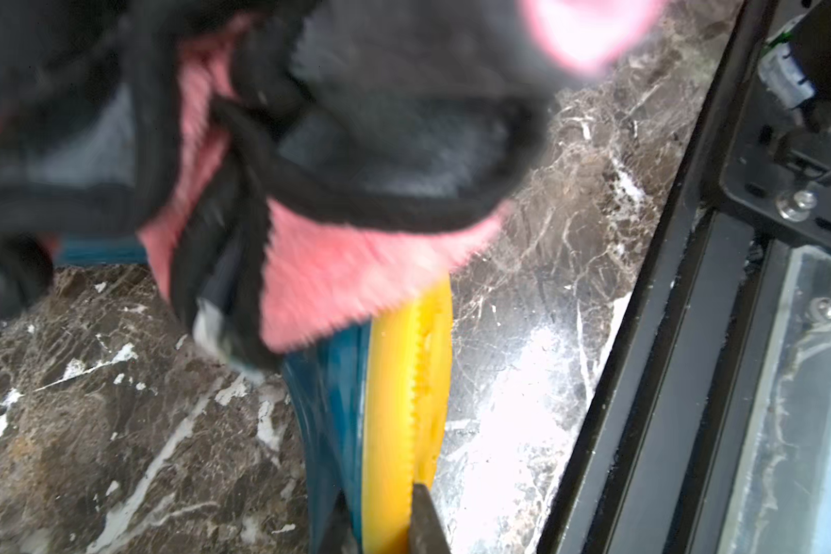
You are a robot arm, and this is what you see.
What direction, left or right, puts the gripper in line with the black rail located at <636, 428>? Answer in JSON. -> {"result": "right"}
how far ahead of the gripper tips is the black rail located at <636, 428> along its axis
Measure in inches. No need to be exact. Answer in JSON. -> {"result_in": 2}
